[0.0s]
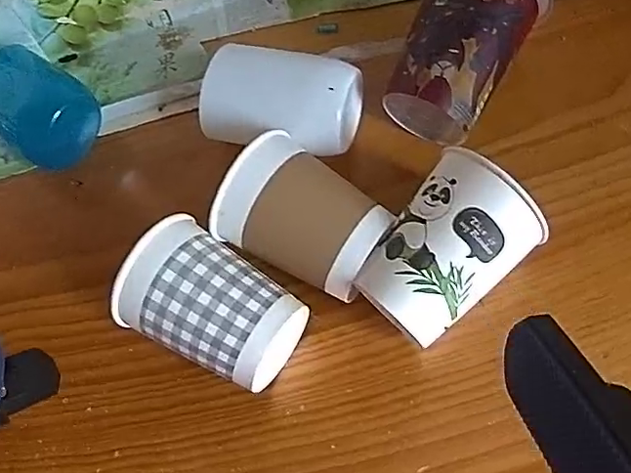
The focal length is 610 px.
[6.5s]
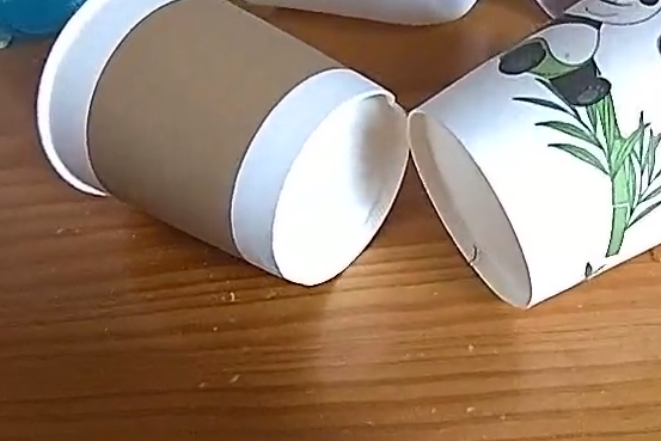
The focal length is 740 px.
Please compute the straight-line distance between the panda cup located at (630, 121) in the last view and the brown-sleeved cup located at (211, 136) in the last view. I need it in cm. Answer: 9.2 cm
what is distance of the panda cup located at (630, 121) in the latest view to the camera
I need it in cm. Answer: 13.7 cm
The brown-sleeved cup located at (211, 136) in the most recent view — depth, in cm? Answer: 16.5 cm
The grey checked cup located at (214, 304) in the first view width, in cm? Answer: 5.7 cm
